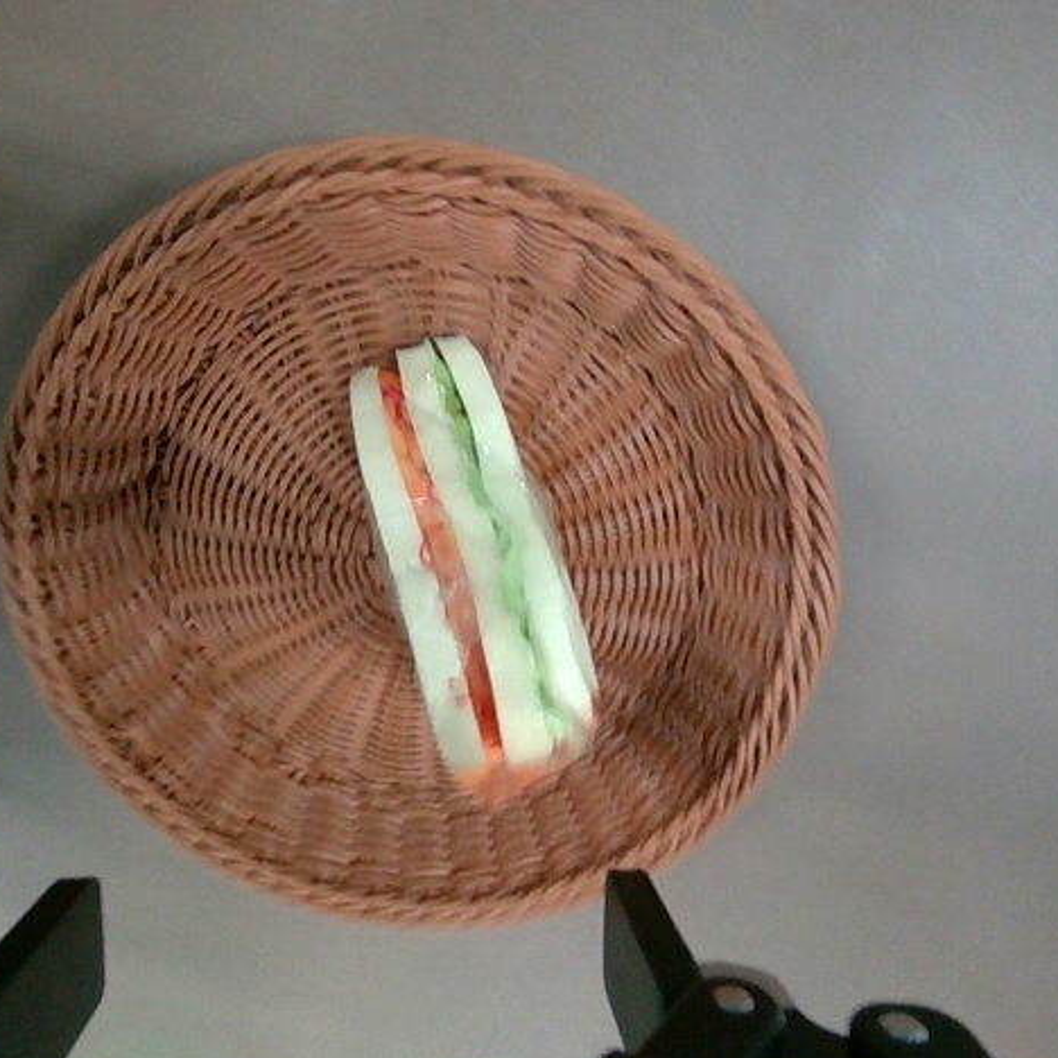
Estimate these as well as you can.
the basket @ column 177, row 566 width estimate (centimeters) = 28.6
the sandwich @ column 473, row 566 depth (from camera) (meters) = 0.258
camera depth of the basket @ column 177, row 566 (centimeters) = 35.4
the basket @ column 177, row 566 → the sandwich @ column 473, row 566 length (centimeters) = 15.4
